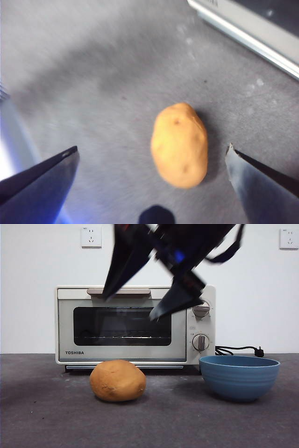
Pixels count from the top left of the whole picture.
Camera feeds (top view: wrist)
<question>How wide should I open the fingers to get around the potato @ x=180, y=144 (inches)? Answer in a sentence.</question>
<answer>The physical width of the potato @ x=180, y=144 comes out to 2.4 in.</answer>
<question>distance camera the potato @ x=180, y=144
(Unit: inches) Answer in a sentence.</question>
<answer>The distance between the lens and the potato @ x=180, y=144 is 8.4 in.</answer>
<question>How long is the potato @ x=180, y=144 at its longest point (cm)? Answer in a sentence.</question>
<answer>The span of the potato @ x=180, y=144 along its longest direction is 9.2 cm.</answer>
